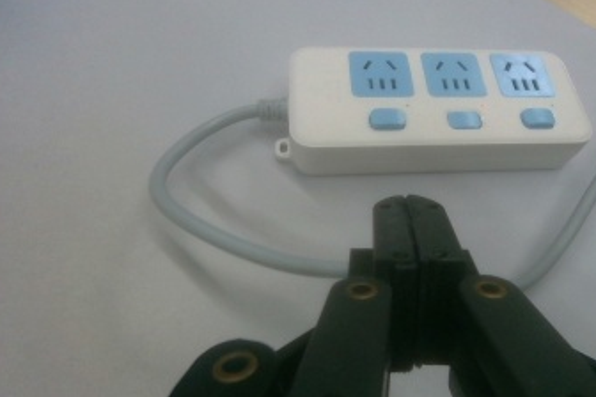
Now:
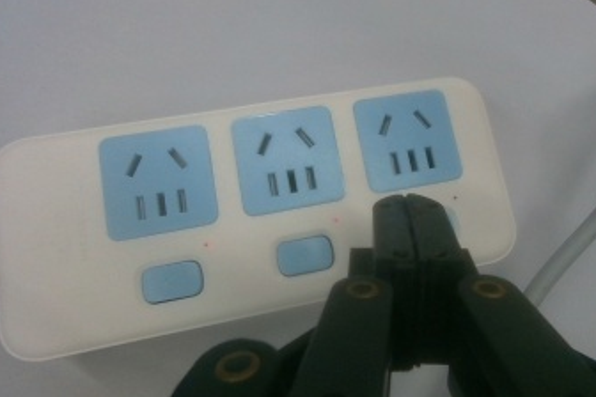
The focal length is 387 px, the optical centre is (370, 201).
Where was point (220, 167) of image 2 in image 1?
[415, 72]
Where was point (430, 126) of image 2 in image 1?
[534, 71]
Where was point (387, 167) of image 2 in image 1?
[510, 86]
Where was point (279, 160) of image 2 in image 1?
[448, 74]
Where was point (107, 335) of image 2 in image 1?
[349, 140]
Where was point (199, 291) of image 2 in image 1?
[402, 127]
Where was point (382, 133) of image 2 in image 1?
[506, 70]
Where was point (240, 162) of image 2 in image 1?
[426, 71]
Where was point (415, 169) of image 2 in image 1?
[527, 89]
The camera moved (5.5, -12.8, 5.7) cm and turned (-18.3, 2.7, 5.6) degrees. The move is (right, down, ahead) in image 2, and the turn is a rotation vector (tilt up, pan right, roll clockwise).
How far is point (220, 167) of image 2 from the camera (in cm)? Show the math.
Same point in image 1: (415, 72)
Lens distortion: small
Corrected for the turn = (415, 72) rotated by (18.3, -2.7, -5.6) degrees = (381, -91)
Parallax in y = -91 - 167 = -258 px
Pixels from centre = -91 - 201 = -292 px
Depth = (focal length * move down - pixels from centre * move ahead) / parallax = (387 * (-12.8) - (-292) * 5.7) / (-258) = (-4953.6 - (-1664.4)) / (-258) = -3289.2 / (-258) = 12.7 cm
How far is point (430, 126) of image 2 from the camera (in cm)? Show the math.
Same point in image 1: (534, 71)
Lens distortion: small
Corrected for the turn = (534, 71) rotated by (18.3, -2.7, -5.6) degrees = (519, -103)
Parallax in y = -103 - 126 = -229 px
Pixels from centre = -103 - 201 = -304 px
Depth = (focal length * move down - pixels from centre * move ahead) / parallax = (387 * (-12.8) - (-304) * 5.7) / (-229) = (-4953.6 - (-1732.8)) / (-229) = -3220.8 / (-229) = 14.1 cm
